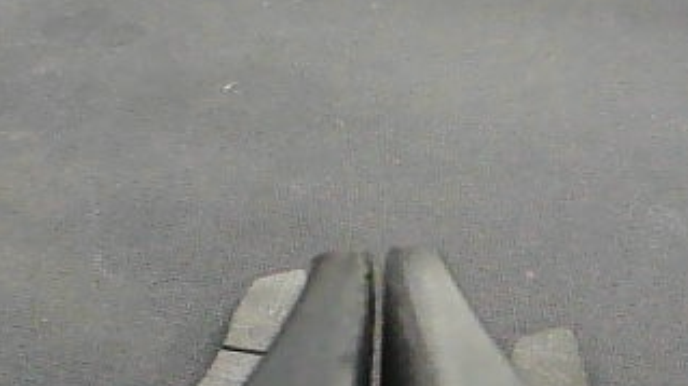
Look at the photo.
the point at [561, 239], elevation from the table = 0.000 m.
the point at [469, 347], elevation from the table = 0.259 m.
